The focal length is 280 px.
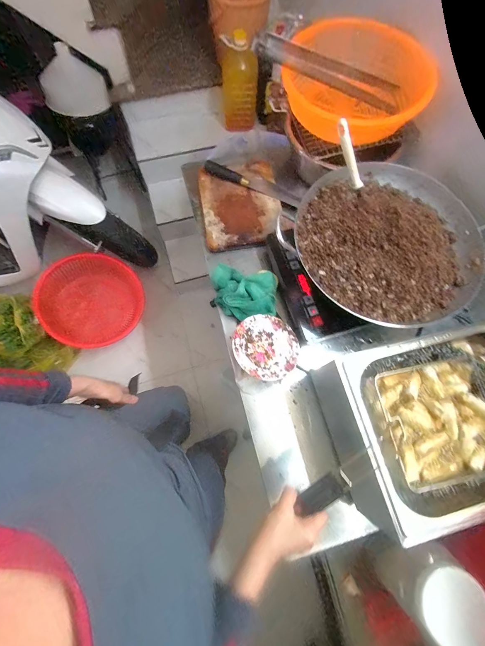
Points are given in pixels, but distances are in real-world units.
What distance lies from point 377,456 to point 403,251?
35.1 centimetres

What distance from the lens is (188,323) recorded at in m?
1.364

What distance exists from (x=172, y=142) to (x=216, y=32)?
16.70 inches

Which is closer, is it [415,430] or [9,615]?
[9,615]

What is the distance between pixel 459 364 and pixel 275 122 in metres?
1.147

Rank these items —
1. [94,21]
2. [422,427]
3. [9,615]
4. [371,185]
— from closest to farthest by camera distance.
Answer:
[9,615]
[422,427]
[371,185]
[94,21]

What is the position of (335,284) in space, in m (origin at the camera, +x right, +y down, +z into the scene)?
(0.182, -0.074, 0.542)

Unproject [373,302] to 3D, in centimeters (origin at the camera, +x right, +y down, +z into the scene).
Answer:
(25.0, -3.8, 53.4)

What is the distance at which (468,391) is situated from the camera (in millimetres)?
487

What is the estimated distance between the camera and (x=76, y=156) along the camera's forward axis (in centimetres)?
138.9

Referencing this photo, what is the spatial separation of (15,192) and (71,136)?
0.546m

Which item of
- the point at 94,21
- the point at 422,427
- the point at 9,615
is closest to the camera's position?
the point at 9,615

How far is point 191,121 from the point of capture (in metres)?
1.244

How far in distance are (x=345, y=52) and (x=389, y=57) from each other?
0.113m

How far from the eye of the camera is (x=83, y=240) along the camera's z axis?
118.3 centimetres

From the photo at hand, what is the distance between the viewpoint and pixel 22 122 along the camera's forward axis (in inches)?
34.62

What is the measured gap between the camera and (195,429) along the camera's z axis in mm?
1230

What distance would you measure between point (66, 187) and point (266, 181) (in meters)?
0.706

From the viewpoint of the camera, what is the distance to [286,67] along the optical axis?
1.943ft

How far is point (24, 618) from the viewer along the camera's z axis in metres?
0.141

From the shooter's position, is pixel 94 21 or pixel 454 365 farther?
pixel 94 21

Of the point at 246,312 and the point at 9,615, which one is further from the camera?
the point at 246,312

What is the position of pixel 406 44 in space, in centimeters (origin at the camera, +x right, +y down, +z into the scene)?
(38.0, -64.8, 63.9)
